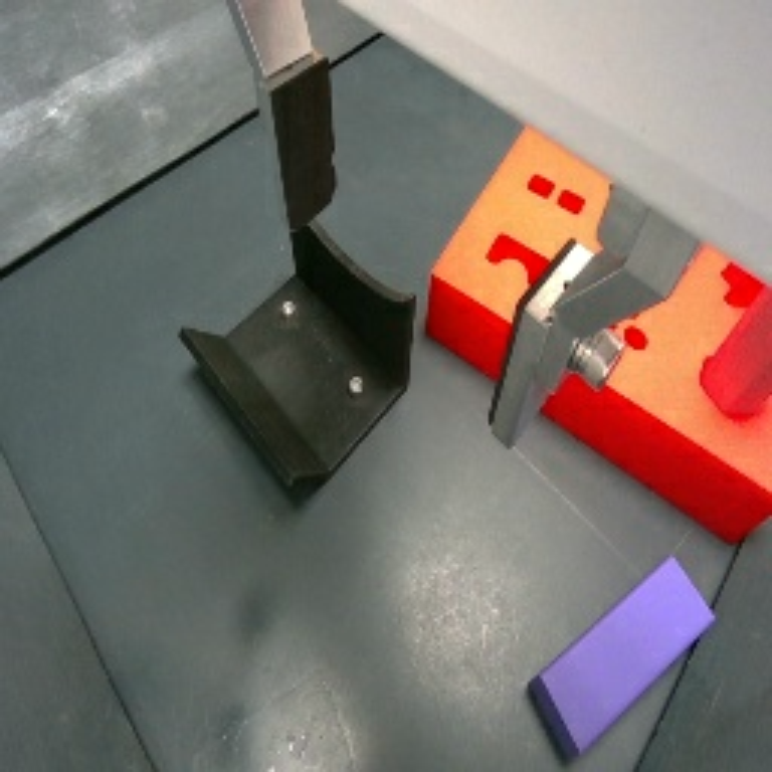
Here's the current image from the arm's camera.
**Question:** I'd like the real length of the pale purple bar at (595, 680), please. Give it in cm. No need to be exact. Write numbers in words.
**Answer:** Ten centimetres

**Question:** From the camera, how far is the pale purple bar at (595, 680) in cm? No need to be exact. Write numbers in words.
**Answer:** Twenty-four centimetres

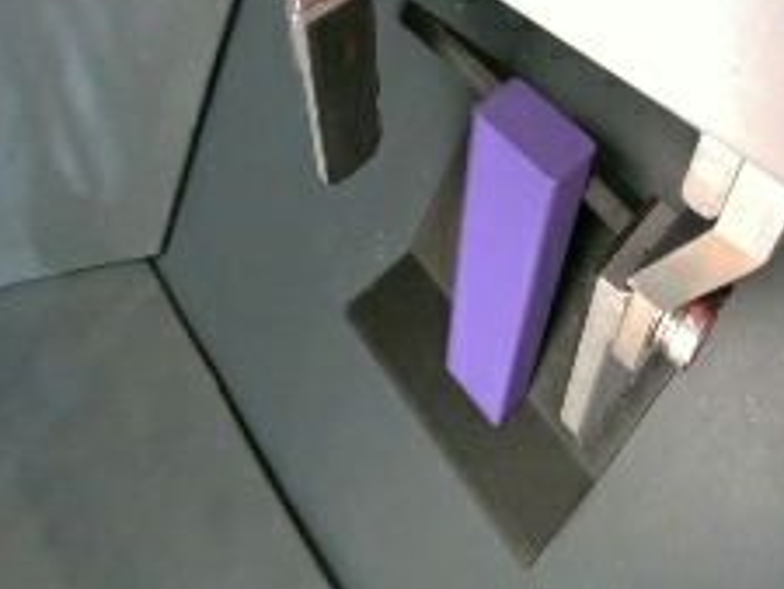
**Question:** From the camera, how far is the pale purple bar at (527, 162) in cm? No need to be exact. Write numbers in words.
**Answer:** Fifteen centimetres

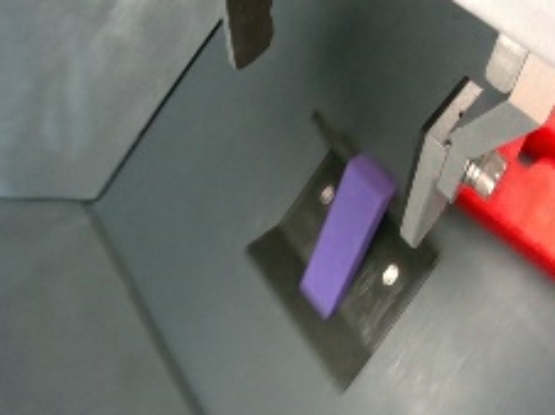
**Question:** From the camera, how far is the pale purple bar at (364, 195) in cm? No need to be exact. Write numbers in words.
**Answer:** Twenty-six centimetres

